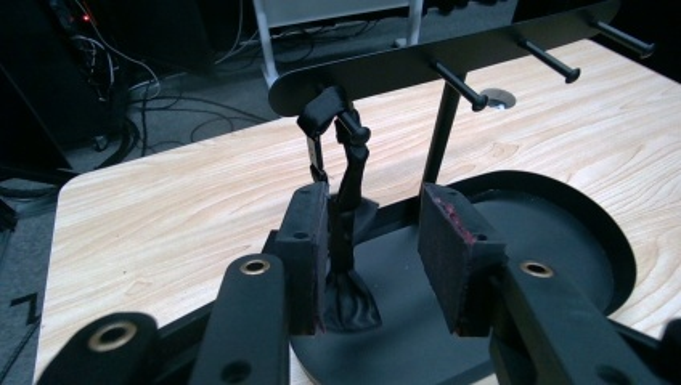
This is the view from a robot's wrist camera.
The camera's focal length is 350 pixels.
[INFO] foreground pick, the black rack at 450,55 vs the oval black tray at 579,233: the black rack
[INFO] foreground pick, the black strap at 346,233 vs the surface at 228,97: the black strap at 346,233
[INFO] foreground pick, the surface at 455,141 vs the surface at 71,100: the surface at 455,141
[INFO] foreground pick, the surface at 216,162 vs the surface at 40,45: the surface at 216,162
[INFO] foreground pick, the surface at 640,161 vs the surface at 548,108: the surface at 640,161
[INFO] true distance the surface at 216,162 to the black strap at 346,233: 24.1cm
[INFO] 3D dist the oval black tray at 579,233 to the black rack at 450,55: 24.5cm
